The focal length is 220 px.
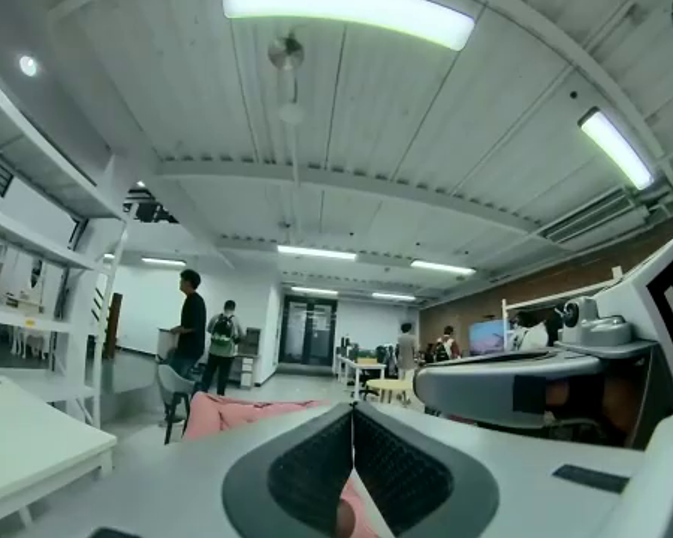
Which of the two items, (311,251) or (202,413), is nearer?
(202,413)

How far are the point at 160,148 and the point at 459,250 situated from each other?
15.257ft

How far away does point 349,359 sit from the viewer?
4.639 m

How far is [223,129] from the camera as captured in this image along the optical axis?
1.914 m

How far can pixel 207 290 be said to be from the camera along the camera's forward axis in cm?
493.8

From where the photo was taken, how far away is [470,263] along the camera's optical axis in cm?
414.5

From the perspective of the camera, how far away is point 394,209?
9.754 ft

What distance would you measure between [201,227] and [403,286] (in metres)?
4.262

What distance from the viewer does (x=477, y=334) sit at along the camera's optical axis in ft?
13.323

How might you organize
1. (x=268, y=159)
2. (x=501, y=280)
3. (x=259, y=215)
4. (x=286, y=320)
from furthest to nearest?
(x=286, y=320), (x=501, y=280), (x=259, y=215), (x=268, y=159)

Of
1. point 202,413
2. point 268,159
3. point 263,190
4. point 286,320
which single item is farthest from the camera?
point 286,320

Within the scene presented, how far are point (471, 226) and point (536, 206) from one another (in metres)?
0.945

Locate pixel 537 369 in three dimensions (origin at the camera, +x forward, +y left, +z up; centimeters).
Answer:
(7.7, -9.4, -4.6)

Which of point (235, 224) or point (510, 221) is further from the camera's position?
point (235, 224)

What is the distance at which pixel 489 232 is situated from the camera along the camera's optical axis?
10.069 ft

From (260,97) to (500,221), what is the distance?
2.968 meters

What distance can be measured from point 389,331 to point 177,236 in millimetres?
5125

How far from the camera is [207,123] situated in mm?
1832

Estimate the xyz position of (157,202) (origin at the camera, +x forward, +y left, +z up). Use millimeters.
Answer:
(4422, 4079, 1582)

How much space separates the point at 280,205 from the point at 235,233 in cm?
143.5

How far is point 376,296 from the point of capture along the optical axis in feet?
16.886

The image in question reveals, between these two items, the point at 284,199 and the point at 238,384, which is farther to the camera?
the point at 238,384

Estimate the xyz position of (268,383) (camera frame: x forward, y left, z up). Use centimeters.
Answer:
(472.8, 159.7, -260.5)
